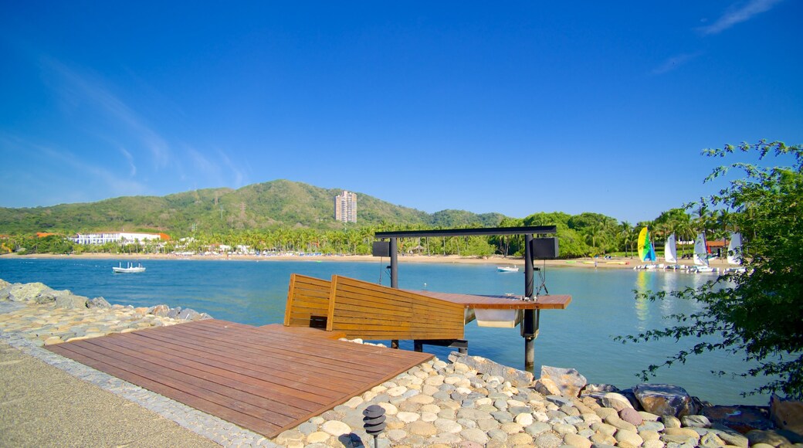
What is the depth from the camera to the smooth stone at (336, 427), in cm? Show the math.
Opposite edges: (323, 423), (349, 433)
Physical size across the view ≈ 24.6 cm
Size in the image = sqrt((349 - 323)^2 + (433 - 423)^2) = 28 px
Focal length ≈ 430 px
Distance = focal length * physical size / size in the image = 430 * 24.6 / 28 = 377.8 cm
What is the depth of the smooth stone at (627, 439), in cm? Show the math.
Opposite edges: (614, 435), (643, 441)
Physical size across the view ≈ 26.6 cm
Size in the image = sqrt((643 - 614)^2 + (441 - 435)^2) = 30 px
Distance = focal length * physical size / size in the image = 430 * 26.6 / 30 = 381.3 cm
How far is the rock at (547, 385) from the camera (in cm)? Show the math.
Opposite edges: (535, 383), (561, 393)
Physical size across the view ≈ 33.8 cm
Size in the image = sqrt((561 - 535)^2 + (393 - 383)^2) = 28 px
Distance = focal length * physical size / size in the image = 430 * 33.8 / 28 = 519.1 cm
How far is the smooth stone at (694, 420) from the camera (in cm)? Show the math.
Opposite edges: (680, 420), (711, 422)
Physical size across the view ≈ 30.1 cm
Size in the image = sqrt((711 - 680)^2 + (422 - 420)^2) = 31 px
Distance = focal length * physical size / size in the image = 430 * 30.1 / 31 = 417.5 cm
